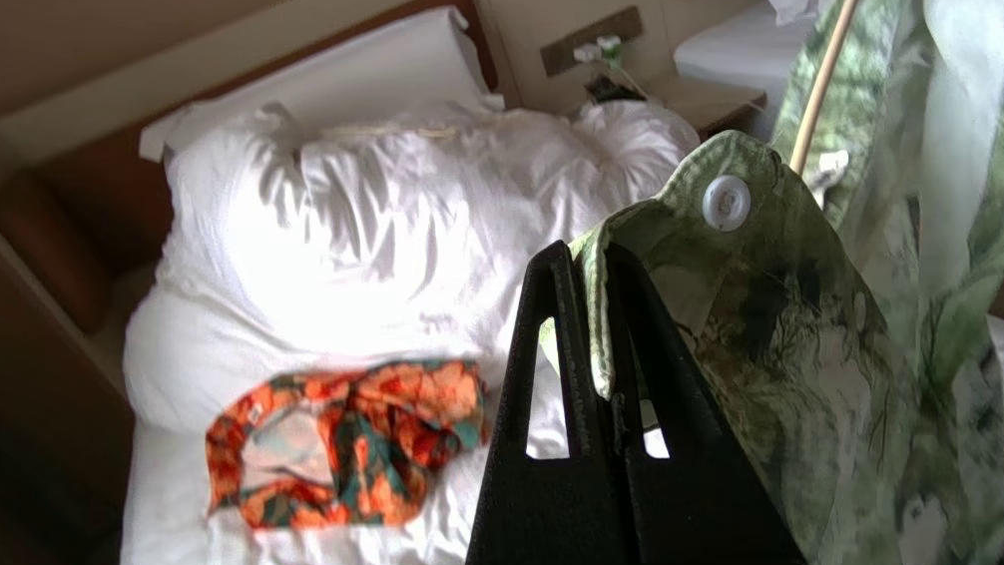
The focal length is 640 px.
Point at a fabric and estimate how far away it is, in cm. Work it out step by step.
Position in the image: (335, 441)
Edges: (342, 373), (351, 522)
Apparent size = √((351 - 342)² + (522 - 373)²) = 149 px
Real size ≈ 20.6 cm
Depth = focal length × real size / apparent size = 640 × 20.6 / 149 = 88.5 cm
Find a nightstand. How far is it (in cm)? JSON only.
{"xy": [712, 105], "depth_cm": 175.2}
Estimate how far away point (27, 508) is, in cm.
158.0
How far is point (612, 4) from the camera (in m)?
1.904
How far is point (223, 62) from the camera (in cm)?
149.8
